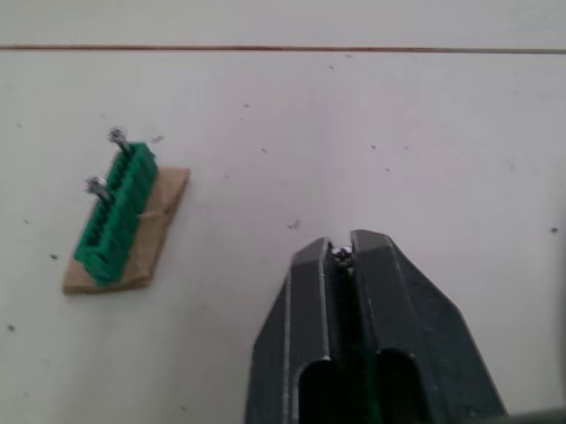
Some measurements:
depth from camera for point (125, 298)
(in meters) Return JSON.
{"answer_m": 0.114}

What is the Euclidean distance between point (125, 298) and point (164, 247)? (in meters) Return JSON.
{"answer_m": 0.017}

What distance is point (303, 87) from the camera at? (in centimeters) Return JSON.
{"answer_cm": 16.6}

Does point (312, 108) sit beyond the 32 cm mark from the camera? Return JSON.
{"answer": false}

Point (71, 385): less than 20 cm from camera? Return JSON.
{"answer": true}

